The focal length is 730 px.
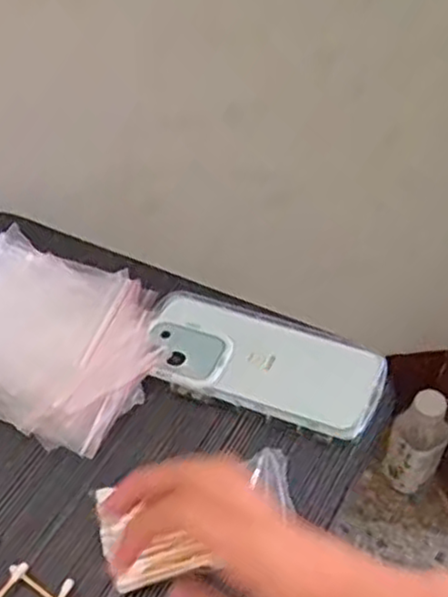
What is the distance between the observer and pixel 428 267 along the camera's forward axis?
855 mm

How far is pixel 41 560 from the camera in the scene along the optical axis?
1.328ft

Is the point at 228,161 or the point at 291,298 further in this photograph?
the point at 291,298

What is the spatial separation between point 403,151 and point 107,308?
38.3cm

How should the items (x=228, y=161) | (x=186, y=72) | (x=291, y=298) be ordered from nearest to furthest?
1. (x=186, y=72)
2. (x=228, y=161)
3. (x=291, y=298)

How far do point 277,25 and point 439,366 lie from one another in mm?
473

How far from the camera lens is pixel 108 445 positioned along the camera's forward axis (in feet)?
1.47

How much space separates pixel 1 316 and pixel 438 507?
655 mm

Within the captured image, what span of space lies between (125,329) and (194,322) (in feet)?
0.16

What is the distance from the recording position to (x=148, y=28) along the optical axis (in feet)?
2.09

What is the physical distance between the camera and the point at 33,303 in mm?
509

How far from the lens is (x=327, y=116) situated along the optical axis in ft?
2.35

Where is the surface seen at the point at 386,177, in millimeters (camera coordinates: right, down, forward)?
(166, -119, 775)

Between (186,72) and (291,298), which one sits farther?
(291,298)

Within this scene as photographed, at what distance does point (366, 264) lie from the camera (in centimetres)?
85.3

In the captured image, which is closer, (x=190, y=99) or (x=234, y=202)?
(x=190, y=99)

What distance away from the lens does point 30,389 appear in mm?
467

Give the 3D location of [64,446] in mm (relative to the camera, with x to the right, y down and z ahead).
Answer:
(-100, 93, 446)

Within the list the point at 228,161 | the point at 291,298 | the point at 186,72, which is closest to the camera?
the point at 186,72

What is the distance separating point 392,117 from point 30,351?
423 mm

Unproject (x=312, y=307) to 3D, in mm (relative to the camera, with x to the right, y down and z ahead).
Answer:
(105, 14, 876)

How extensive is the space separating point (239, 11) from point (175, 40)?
2.30 inches

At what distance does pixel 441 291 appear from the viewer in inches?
34.38
